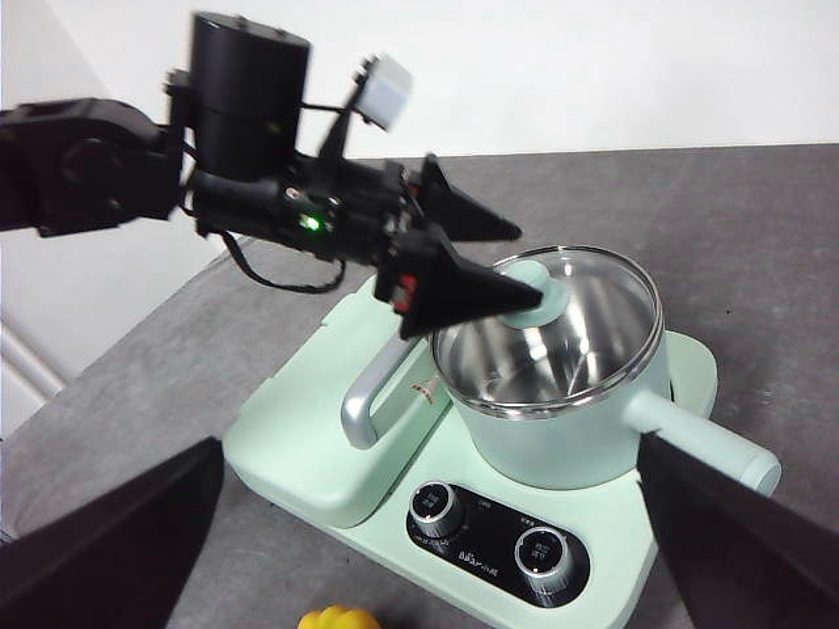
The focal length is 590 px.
[INFO] TCP approach distance the knob near x=435, y=505 (inches): 8.9
[INFO] fingertip distance (the lid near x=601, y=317) (inches): 11.6
[INFO] sideways and up-down TCP shift to the knob near x=435, y=505 (inches; count right and down as positive): +0.1, +7.8
